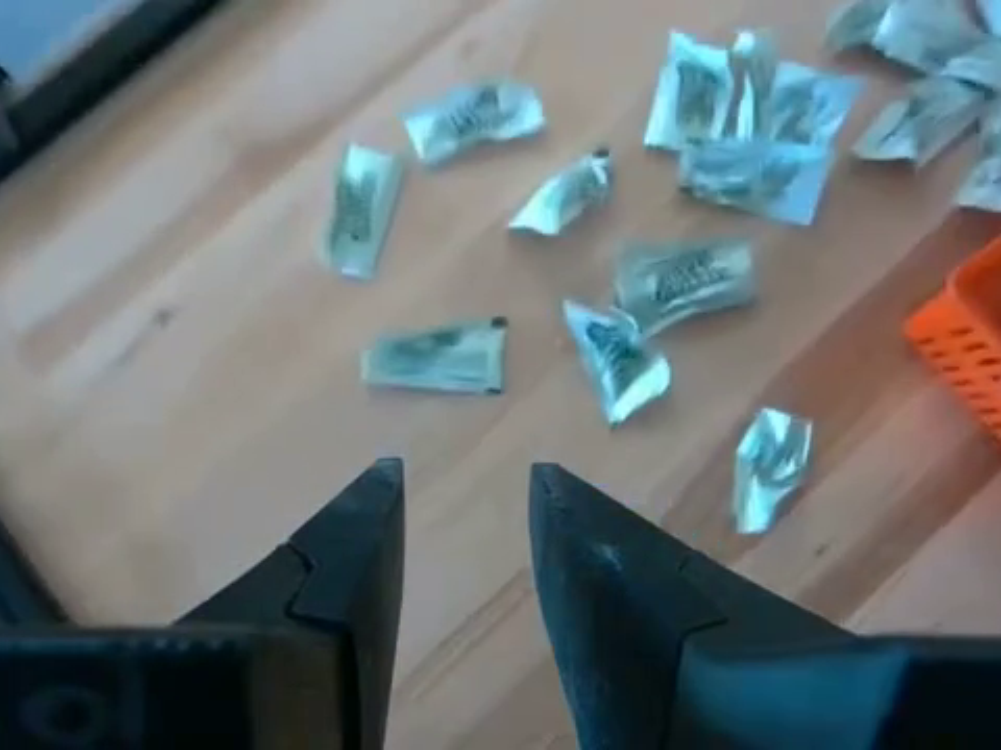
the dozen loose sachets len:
61 millimetres
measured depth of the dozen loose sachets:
294 millimetres
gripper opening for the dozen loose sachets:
34 millimetres
